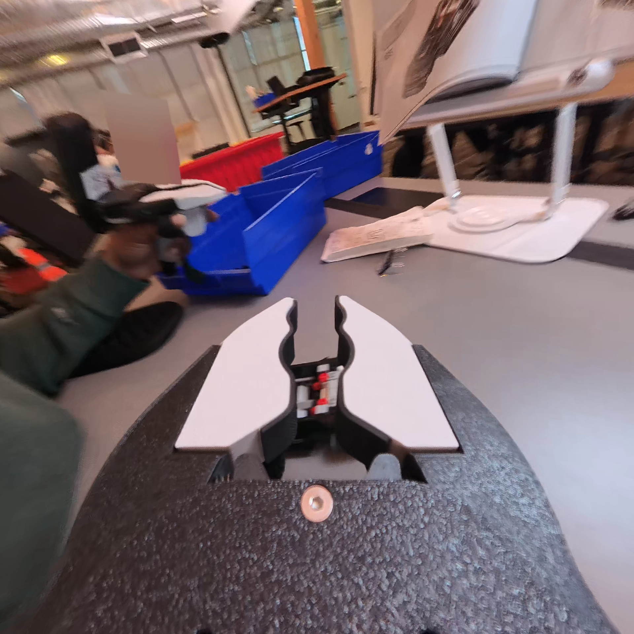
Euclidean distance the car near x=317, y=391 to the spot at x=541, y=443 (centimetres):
15.2
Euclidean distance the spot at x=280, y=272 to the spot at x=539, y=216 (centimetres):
36.2
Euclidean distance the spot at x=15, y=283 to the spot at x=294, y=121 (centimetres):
439.6
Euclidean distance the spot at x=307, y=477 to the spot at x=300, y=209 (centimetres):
40.1
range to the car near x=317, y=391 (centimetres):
22.3
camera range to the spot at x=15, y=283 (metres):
3.550
